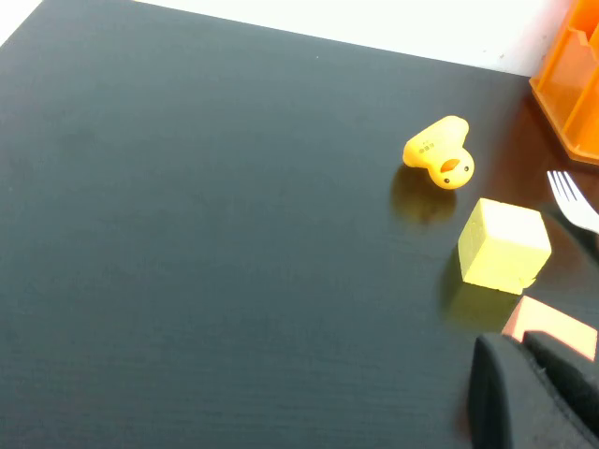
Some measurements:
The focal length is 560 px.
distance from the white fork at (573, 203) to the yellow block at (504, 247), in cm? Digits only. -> 14.6
